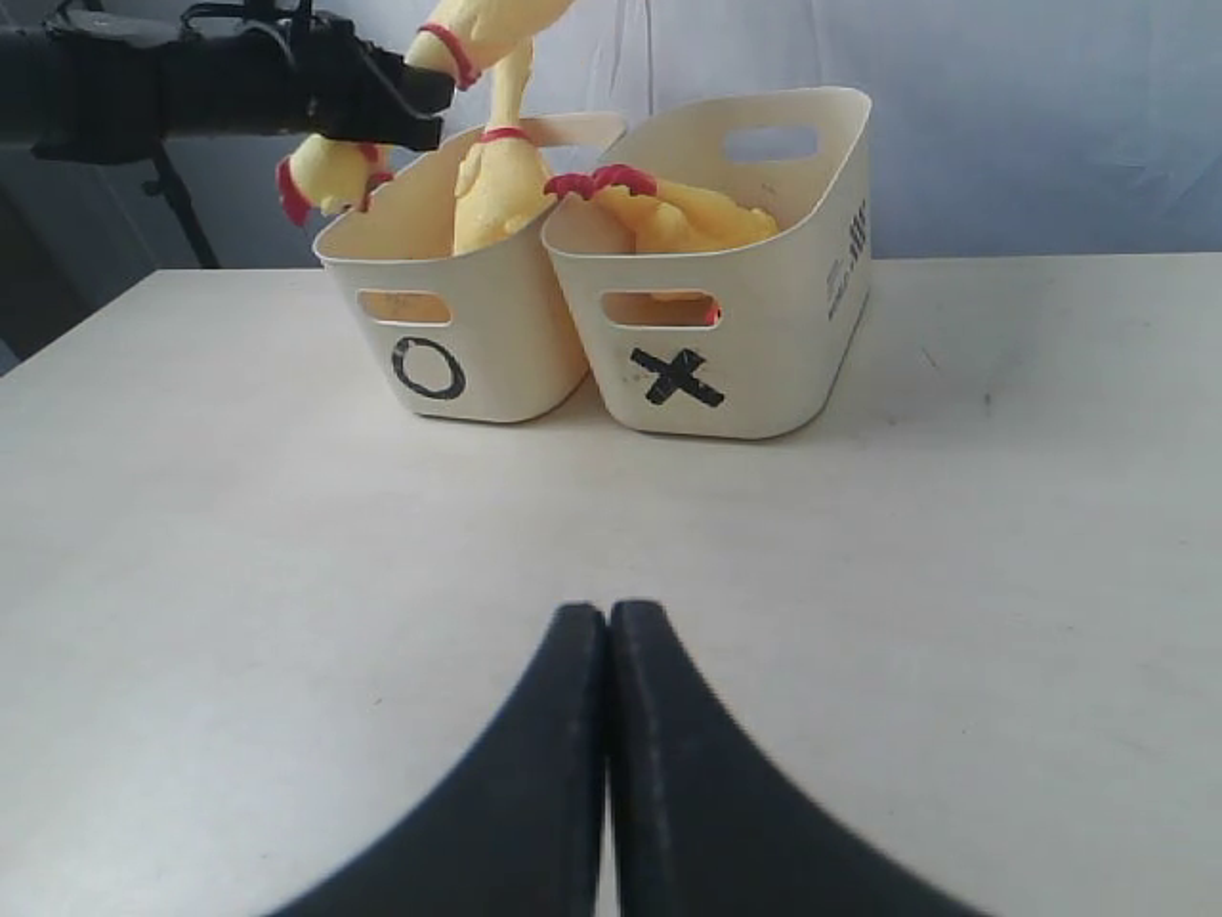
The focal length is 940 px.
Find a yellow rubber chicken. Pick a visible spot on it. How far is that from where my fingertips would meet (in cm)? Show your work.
Where the fingertips would meet: at (604, 668), depth ~ 12.0 cm
Yellow rubber chicken: at (333, 176), depth ~ 57.7 cm
Ahead = object depth - fingertip depth = 57.7 - 12.0 = 45.7 cm
Right of the fingertips ~ -16.7 cm
Down from the fingertips ~ -18.0 cm
Straight-line distance = sqrt(ahead**2 + right**2 + down**2) = sqrt(45.7**2 + (-16.7)**2 + (-18.0)**2) = 51.9 cm
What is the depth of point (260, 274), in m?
1.063
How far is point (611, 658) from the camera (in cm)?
10.0
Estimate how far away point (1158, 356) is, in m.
0.581
